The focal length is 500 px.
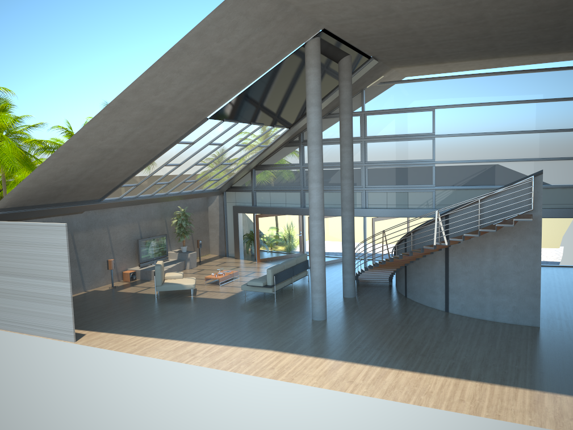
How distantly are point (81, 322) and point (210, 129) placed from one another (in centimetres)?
625

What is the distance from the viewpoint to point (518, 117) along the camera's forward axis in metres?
16.3

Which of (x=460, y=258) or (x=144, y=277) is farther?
(x=144, y=277)

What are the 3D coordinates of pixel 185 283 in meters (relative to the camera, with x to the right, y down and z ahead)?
(-3.10, 2.11, 15.45)

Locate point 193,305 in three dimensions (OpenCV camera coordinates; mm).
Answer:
(-2659, 2594, 14469)

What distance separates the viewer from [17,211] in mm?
13037

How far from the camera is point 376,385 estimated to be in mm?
8862

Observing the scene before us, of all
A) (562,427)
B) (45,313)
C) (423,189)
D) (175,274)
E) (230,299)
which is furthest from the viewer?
(423,189)

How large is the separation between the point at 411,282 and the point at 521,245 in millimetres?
3435

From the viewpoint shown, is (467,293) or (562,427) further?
(467,293)

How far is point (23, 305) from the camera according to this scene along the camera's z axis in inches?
483

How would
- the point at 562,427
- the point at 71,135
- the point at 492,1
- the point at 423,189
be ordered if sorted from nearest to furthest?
the point at 562,427 → the point at 492,1 → the point at 423,189 → the point at 71,135

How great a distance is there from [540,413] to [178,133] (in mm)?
10442

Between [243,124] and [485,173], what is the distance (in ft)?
26.9

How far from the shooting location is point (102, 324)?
1291 centimetres

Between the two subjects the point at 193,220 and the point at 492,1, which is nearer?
the point at 492,1

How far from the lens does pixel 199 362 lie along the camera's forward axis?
33.5ft

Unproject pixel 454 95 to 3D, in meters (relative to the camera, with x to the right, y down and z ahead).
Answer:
(5.61, -3.99, 16.87)

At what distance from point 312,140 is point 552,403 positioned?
736 centimetres

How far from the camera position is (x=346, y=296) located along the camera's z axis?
48.5ft

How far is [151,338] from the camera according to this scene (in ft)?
38.4

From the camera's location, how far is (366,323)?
12.3 m

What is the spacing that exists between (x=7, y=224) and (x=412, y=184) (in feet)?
41.0
